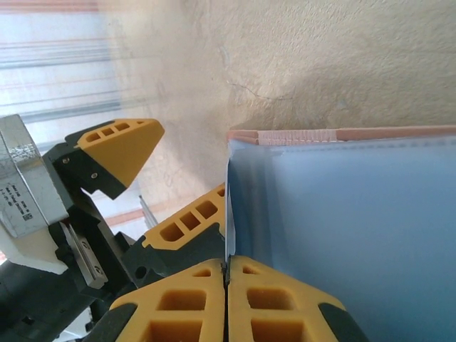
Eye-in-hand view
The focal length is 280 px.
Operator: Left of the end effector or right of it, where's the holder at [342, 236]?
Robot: right
